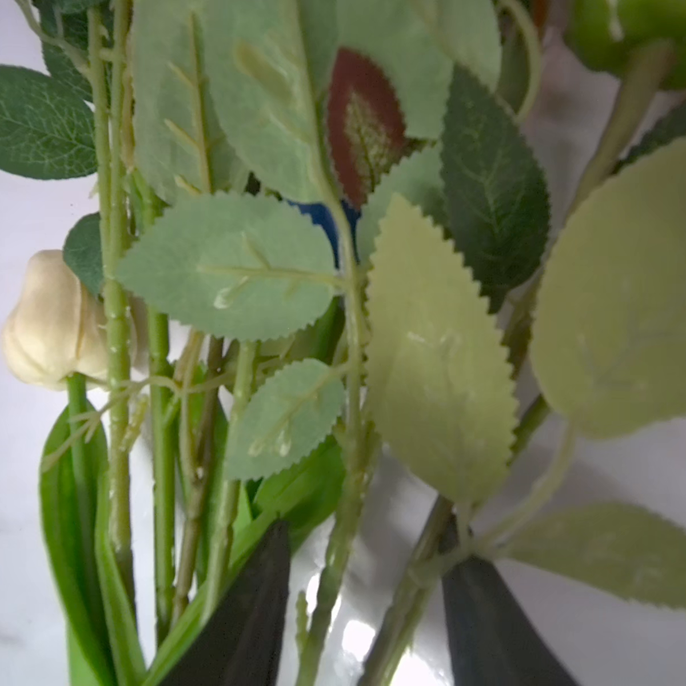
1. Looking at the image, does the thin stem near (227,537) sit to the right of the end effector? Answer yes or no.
no
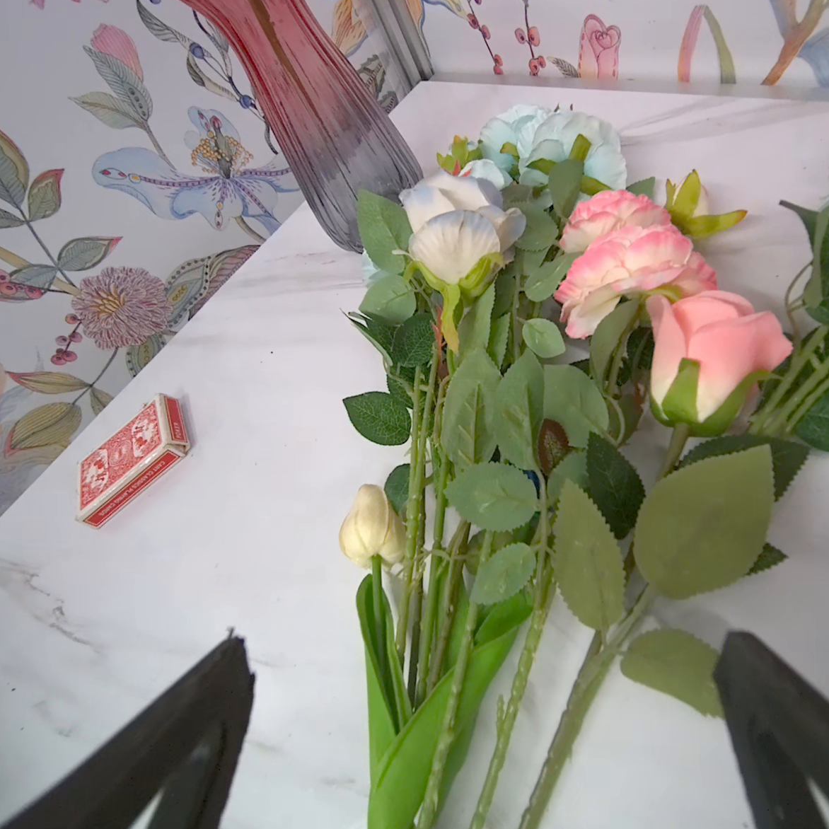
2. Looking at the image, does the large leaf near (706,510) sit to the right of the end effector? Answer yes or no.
yes
